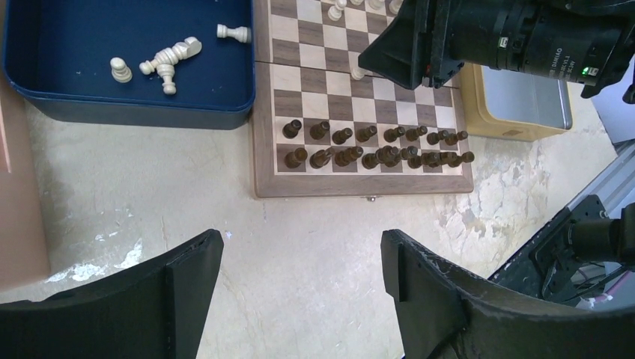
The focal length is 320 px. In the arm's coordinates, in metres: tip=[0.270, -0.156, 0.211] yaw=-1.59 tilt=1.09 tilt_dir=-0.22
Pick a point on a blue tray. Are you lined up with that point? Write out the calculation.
Blue tray: at (64, 34)
Going straight down, the gripper lands at: (244, 246)
Offset right in the image ~ -0.177 m
Offset up in the image ~ 0.192 m
Image right, in the arm's axes = (cos(yaw), sin(yaw)) = (cos(-1.59), sin(-1.59)) = (-0.019, -1.000)
Image up, in the arm's axes = (-sin(yaw), cos(yaw)) = (1.000, -0.019)
Move = offset right * image right + offset up * image up = -0.177 * (-0.019, -1.000) + 0.192 * (1.000, -0.019) = (0.195, 0.173) m
Goal = tip + move = (0.270, -0.156) + (0.195, 0.173) = (0.465, 0.017) m
Length of the move = sqrt(0.195**2 + 0.173**2) = 0.261 m
Lined up (within 0.02 m)? 0.261 >= 0.02, so no
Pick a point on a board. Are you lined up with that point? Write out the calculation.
Board: at (309, 46)
Going straight down, the gripper lands at: (244, 246)
Offset right in the image ~ 0.056 m
Offset up in the image ~ 0.223 m
Image right, in the arm's axes = (cos(yaw), sin(yaw)) = (cos(-1.59), sin(-1.59)) = (-0.019, -1.000)
Image up, in the arm's axes = (-sin(yaw), cos(yaw)) = (1.000, -0.019)
Move = offset right * image right + offset up * image up = 0.056 * (-0.019, -1.000) + 0.223 * (1.000, -0.019) = (0.222, -0.060) m
Goal = tip + move = (0.270, -0.156) + (0.222, -0.060) = (0.492, -0.216) m
Length of the move = sqrt(0.222**2 + (-0.060)**2) = 0.230 m
Lined up (within 0.02 m)? 0.230 >= 0.02, so no
